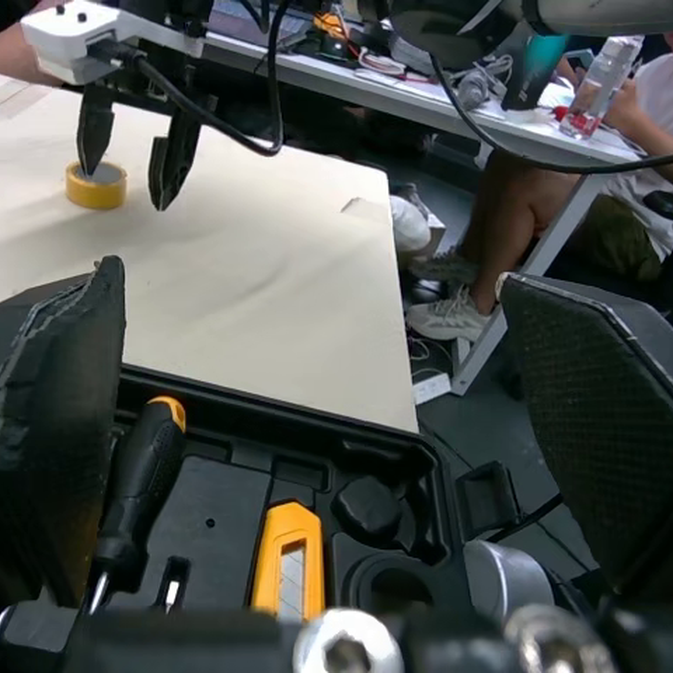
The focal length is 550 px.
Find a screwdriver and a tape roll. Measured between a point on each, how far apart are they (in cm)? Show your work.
Screwdriver: at (146, 456), depth ≈ 22.3 cm
Tape roll: at (100, 189), depth ≈ 40.7 cm
Gap in the image plane ≈ 17.5 cm
Depth gap = 40.7 - 22.3 = 18.4 cm
Distance = √(gap in the image plane² + depth gap²) = √(17.5² + 18.4²) = 25.4 cm
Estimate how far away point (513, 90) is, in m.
1.112
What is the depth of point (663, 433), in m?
0.060
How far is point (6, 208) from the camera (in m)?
0.386
